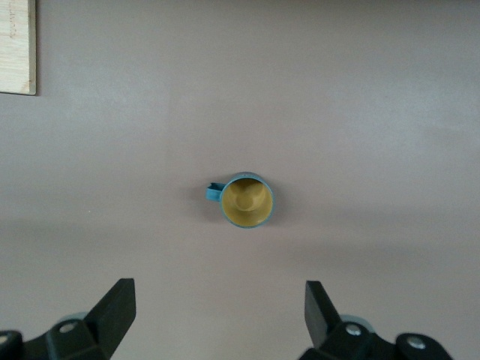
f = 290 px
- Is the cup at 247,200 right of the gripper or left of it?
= right
